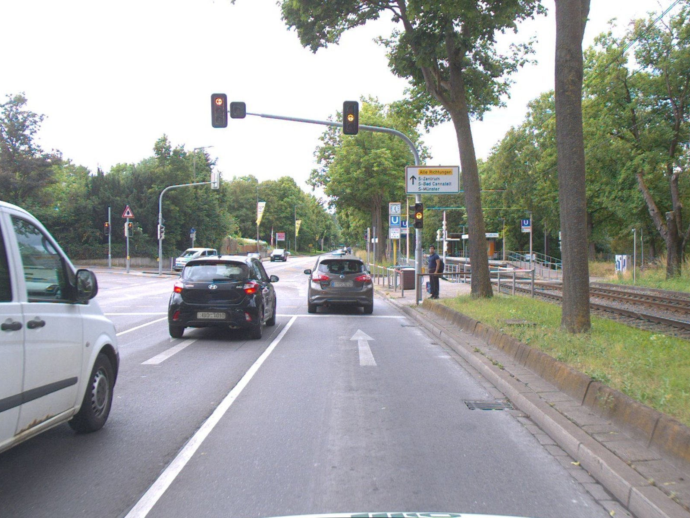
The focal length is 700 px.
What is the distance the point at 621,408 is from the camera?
5.76m

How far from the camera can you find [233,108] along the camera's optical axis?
22.6 meters

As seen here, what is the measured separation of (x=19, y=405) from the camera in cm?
451

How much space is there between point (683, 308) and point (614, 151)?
1777 centimetres

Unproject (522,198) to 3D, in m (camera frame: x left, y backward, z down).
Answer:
(-16.21, -63.16, -5.30)

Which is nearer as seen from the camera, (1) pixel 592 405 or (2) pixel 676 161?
(1) pixel 592 405

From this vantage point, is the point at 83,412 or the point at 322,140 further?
the point at 322,140

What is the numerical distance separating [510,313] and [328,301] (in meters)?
5.43

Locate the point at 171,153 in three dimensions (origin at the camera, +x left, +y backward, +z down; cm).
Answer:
(1471, -5969, -860)

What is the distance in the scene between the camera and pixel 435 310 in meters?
17.5

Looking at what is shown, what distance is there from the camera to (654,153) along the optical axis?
120 ft

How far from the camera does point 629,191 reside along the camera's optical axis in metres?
36.7

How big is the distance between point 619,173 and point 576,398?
1371 inches

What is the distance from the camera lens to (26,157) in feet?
182

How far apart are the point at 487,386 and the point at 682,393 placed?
9.20ft

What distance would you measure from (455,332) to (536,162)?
44.0 m

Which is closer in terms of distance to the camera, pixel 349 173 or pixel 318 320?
pixel 318 320

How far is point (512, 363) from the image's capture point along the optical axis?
906 centimetres

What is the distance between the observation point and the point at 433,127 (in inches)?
890

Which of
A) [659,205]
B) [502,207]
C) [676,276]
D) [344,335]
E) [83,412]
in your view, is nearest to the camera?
[83,412]

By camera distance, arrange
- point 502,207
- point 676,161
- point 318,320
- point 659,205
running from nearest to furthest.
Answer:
point 318,320 → point 659,205 → point 676,161 → point 502,207

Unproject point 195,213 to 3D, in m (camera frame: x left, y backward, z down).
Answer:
(13.53, -63.57, -3.97)

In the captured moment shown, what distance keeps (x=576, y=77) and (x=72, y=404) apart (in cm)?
814
